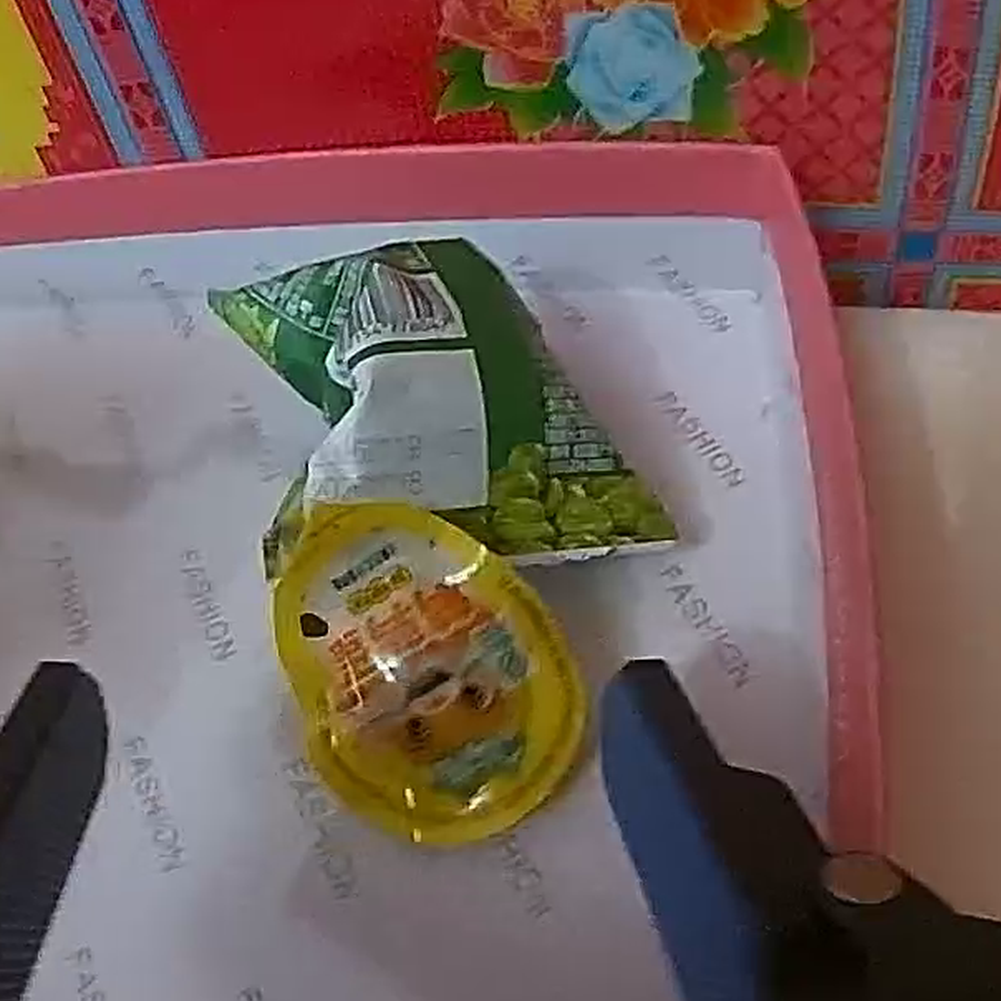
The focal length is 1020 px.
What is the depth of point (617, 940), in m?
0.117
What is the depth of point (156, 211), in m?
0.203
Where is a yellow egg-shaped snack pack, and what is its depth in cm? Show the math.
Location: (435, 677)
Edges: (384, 503), (479, 838)
Size in pixels = √((479 - 384)² + (838 - 503)²) = 348 px
Real size ≈ 4.6 cm
Depth = focal length × real size / size in pixels = 1020 × 4.6 / 348 = 13.5 cm
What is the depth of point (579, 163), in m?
0.172
